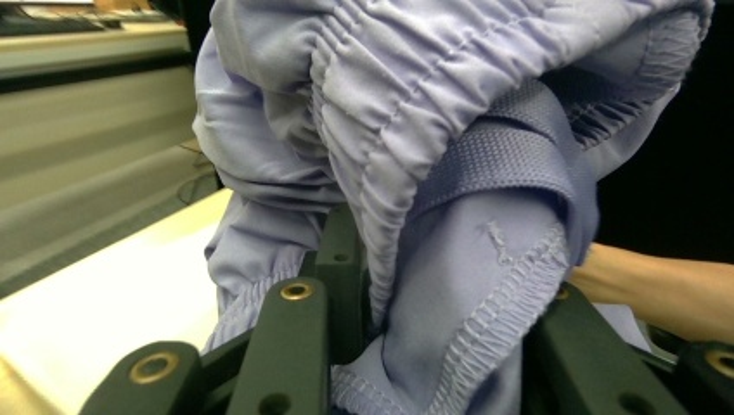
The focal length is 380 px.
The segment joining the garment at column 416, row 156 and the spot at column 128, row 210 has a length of 1792 mm.
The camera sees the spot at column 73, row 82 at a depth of 1231 mm.
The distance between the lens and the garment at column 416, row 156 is 63 mm.
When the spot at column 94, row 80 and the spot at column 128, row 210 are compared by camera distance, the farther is the spot at column 128, row 210.
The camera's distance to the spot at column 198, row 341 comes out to 389 mm.
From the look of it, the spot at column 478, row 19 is 62 mm from the camera.
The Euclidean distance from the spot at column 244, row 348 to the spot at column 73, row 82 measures 1561 mm.
